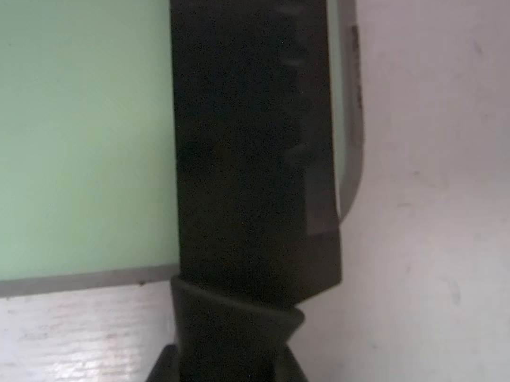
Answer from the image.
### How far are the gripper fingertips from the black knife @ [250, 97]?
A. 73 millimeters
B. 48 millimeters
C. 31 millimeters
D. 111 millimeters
A. 73 millimeters

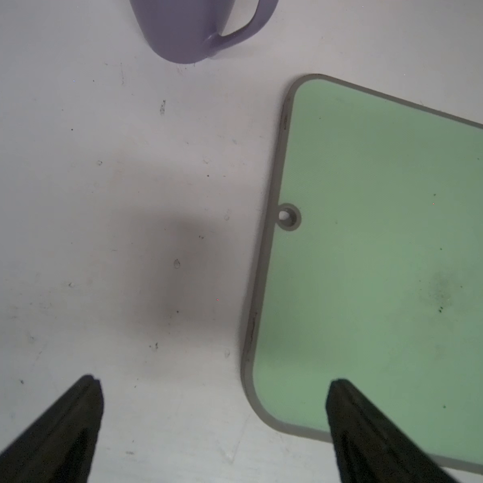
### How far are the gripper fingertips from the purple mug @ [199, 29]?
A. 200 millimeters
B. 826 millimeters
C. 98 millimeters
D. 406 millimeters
A. 200 millimeters

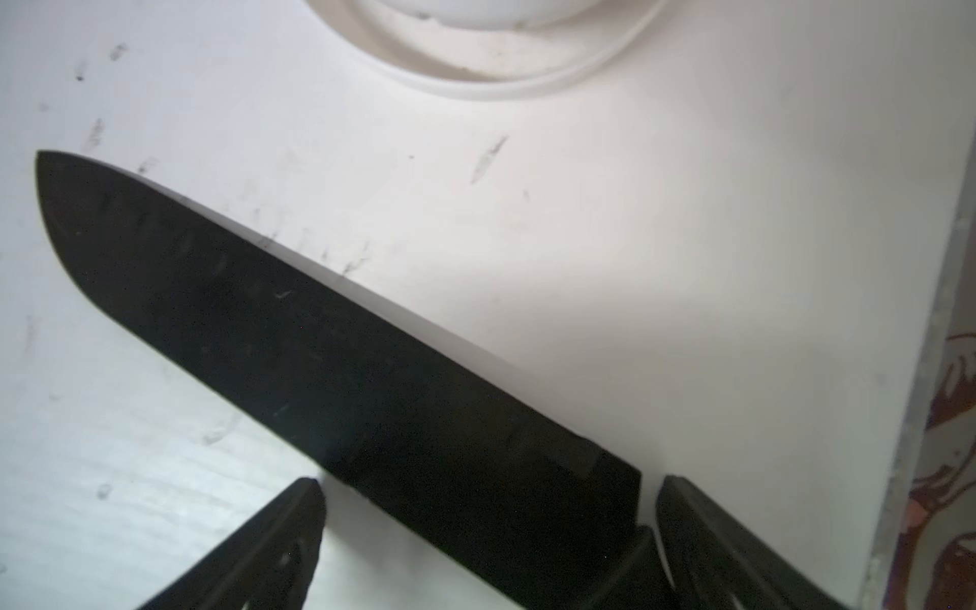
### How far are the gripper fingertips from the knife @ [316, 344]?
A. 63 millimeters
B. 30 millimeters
A. 63 millimeters

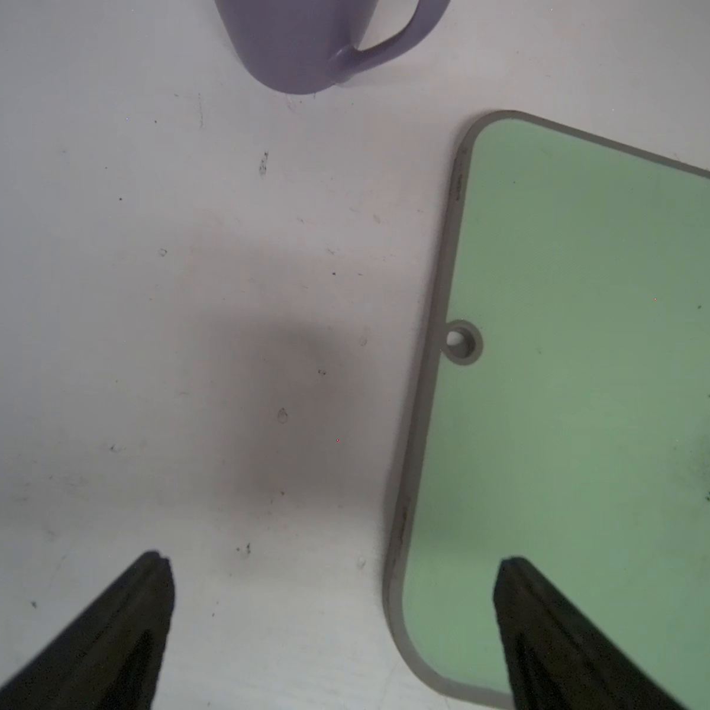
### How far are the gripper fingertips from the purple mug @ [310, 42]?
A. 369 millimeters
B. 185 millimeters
B. 185 millimeters

